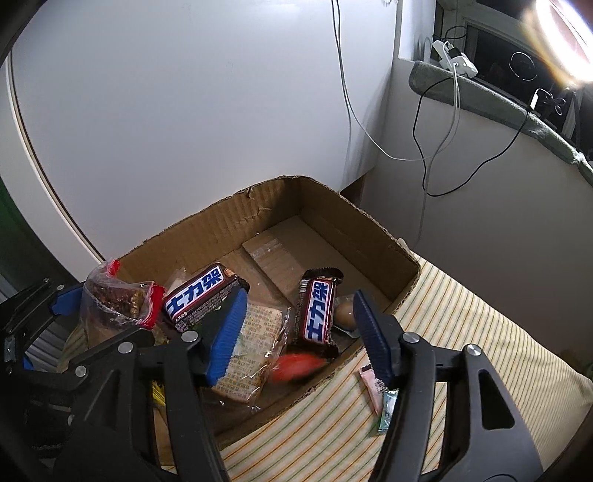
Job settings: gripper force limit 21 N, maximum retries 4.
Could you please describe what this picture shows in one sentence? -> A robot gripper with blue-tipped fingers is positioned over an open cardboard box of packaged snacks on a striped cloth, with white surfaces and some cables behind it.
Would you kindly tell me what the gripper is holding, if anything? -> The gripper does not appear to be holding anything, as its fingers are open.
What's the camera's distance to the point @ (x=297, y=366) (centimetres)? -> 13.7 cm
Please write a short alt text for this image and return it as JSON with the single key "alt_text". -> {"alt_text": "Black gripper with blue fingertips in front of an open cardboard box containing wrapped snacks, on a striped cloth."}
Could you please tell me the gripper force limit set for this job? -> The gripper force limit is 21 N.
